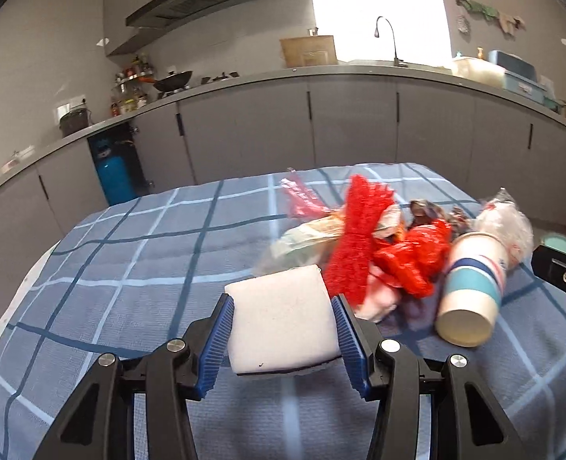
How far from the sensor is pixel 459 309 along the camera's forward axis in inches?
5.26

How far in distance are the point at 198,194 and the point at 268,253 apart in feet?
1.068

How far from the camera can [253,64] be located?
1.500 m

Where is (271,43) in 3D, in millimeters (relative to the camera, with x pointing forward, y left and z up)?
(1374, 76, 1346)

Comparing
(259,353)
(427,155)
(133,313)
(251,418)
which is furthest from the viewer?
(427,155)

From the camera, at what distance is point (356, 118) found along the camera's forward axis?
105.4 centimetres

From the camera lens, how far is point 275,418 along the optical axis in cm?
12.6

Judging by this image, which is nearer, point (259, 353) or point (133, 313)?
point (259, 353)

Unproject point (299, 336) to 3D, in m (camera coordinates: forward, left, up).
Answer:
(0.107, -0.008, -0.050)

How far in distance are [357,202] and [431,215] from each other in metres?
0.117

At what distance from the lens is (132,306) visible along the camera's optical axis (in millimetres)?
226

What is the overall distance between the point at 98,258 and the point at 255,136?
1.113 metres

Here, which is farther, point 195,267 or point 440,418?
point 195,267

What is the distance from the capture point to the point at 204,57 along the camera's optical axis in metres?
1.540

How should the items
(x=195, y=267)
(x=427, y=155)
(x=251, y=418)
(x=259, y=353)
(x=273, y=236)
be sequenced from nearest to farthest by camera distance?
(x=259, y=353), (x=251, y=418), (x=195, y=267), (x=273, y=236), (x=427, y=155)

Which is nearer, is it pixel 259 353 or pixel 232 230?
pixel 259 353

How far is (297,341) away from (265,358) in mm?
18

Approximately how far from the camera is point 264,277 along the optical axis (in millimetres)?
132

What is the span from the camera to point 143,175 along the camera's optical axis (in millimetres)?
1649

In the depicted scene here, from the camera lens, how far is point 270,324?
0.112m

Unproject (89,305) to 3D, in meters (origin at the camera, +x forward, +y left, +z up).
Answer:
(0.225, 0.246, -0.093)

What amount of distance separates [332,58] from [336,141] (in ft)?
2.153

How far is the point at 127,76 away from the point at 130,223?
2.094 meters
